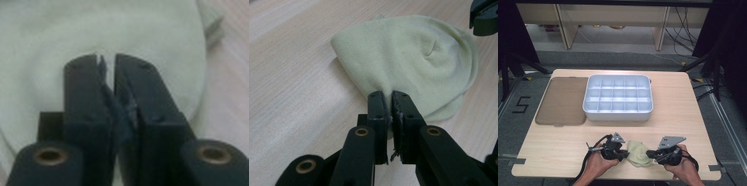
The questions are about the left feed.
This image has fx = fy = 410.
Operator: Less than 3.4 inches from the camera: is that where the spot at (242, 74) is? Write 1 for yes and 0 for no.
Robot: 0
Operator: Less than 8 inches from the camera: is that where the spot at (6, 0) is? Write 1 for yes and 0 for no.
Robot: 1
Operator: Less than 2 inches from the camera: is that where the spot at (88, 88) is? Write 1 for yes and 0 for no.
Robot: 0
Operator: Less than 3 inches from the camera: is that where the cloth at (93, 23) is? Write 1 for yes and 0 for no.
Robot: 0
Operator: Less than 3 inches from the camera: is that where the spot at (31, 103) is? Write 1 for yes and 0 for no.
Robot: 0
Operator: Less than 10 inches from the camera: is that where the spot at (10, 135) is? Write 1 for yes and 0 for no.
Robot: 1
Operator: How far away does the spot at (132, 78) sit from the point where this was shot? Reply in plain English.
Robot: From the lens, the spot at (132, 78) is about 3.3 inches away.
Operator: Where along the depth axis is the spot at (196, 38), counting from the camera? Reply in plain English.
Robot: The camera is separated from the spot at (196, 38) by 5.9 inches.
